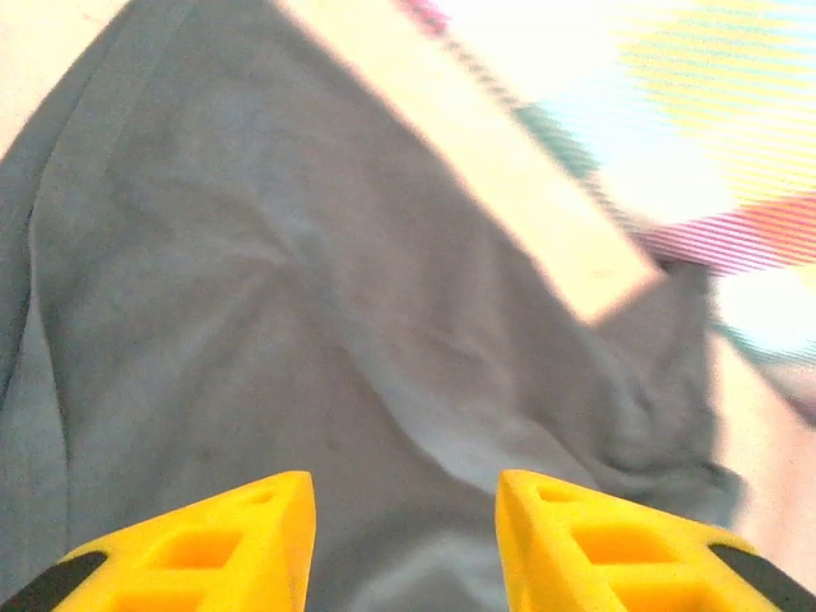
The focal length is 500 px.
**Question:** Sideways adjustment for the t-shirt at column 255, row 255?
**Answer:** 8 cm left

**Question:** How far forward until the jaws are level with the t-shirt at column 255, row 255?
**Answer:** 20 cm

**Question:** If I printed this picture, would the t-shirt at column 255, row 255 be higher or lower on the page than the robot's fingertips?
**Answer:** higher

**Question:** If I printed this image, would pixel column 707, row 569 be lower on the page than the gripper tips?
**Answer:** yes

